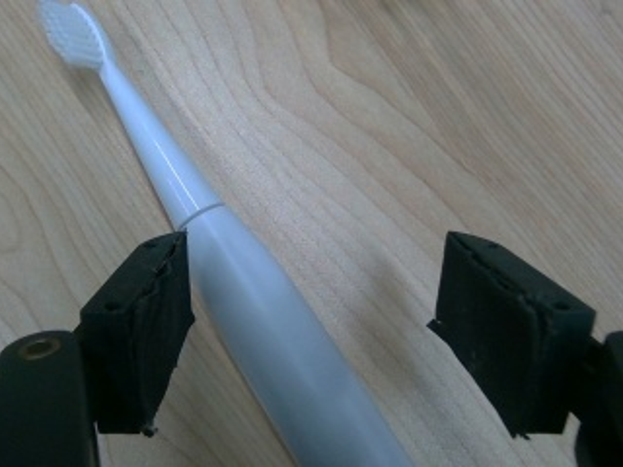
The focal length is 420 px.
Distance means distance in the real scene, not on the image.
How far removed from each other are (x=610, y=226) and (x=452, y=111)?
6.2 cm

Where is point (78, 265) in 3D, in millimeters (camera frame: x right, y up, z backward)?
(-70, -10, -122)

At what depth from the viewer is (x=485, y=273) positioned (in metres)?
0.083

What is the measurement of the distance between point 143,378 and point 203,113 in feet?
0.307

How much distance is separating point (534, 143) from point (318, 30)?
8.3 centimetres

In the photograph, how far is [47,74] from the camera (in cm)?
13.4

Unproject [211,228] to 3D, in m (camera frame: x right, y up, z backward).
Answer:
(-0.026, 0.001, -0.107)

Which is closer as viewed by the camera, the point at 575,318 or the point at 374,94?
the point at 575,318

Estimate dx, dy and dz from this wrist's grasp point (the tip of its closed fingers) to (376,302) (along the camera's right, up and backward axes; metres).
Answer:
(0.019, -0.012, -0.017)

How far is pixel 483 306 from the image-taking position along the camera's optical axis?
0.084 m

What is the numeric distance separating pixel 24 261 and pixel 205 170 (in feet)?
0.201

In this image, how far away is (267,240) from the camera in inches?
5.12

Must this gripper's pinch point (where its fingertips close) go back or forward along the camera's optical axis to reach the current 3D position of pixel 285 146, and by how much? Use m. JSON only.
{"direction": "forward", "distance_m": 0.024}

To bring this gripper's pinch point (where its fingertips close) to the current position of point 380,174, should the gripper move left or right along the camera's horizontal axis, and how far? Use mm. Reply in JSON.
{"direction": "right", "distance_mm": 22}

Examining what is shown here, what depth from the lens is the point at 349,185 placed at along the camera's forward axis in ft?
0.447

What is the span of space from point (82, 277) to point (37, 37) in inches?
3.33

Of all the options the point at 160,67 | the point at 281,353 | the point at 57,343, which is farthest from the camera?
the point at 160,67

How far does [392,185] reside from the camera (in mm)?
138

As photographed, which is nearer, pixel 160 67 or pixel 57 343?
pixel 57 343

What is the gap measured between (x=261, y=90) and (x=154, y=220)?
0.183 ft

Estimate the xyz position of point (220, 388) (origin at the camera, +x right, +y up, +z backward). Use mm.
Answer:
(-26, -44, -119)

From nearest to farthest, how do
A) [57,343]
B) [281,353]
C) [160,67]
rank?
[57,343]
[281,353]
[160,67]

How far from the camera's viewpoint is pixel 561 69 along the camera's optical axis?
0.506ft

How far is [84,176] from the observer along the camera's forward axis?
0.128 metres

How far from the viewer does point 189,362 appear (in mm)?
119

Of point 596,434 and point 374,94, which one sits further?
point 374,94

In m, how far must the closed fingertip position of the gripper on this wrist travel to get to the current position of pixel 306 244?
0.019
